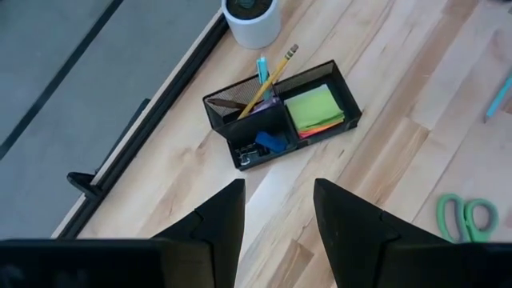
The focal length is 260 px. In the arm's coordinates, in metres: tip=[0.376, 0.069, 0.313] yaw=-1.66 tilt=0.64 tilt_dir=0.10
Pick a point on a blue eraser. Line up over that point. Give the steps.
Blue eraser: pixel (269, 141)
Going straight down, the gripper lands at: (294, 212)
Offset right in the picture ~ -0.036 m
Offset up in the picture ~ 0.113 m
Picture right, in the arm's axes = (cos(yaw), sin(yaw)) = (cos(-1.66), sin(-1.66)) = (-0.089, -0.996)
Picture up, in the arm's axes = (-sin(yaw), cos(yaw)) = (0.996, -0.089)
Move = offset right * picture right + offset up * picture up = -0.036 * (-0.089, -0.996) + 0.113 * (0.996, -0.089) = (0.116, 0.026) m
Goal = tip + move = (0.376, 0.069) + (0.116, 0.026) = (0.492, 0.095) m
Distance to move = sqrt(0.116**2 + 0.026**2) = 0.119 m
Lined up already (within 0.02 m)? 0.119 >= 0.02, so no
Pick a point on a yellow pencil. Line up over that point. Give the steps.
Yellow pencil: pixel (278, 72)
Going straight down, the gripper lands at: (294, 212)
Offset right in the picture ~ -0.012 m
Offset up in the picture ~ 0.178 m
Picture right, in the arm's axes = (cos(yaw), sin(yaw)) = (cos(-1.66), sin(-1.66)) = (-0.089, -0.996)
Picture up, in the arm's axes = (-sin(yaw), cos(yaw)) = (0.996, -0.089)
Move = offset right * picture right + offset up * picture up = -0.012 * (-0.089, -0.996) + 0.178 * (0.996, -0.089) = (0.178, -0.004) m
Goal = tip + move = (0.376, 0.069) + (0.178, -0.004) = (0.554, 0.065) m
Distance to move = sqrt(0.178**2 + (-0.004)**2) = 0.178 m
Lined up already (within 0.02 m)? 0.178 >= 0.02, so no
